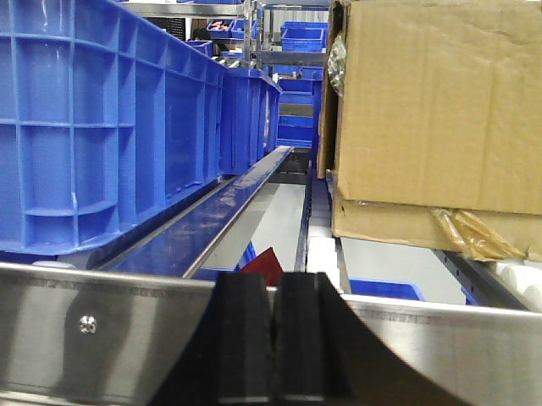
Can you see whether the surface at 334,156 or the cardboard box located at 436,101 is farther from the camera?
the surface at 334,156
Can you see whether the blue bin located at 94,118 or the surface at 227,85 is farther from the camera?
the surface at 227,85
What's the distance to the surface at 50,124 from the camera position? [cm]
25.5cm
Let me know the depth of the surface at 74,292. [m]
0.210m
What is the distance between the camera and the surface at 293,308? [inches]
3.7in
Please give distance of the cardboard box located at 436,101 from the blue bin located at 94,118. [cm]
24.8cm
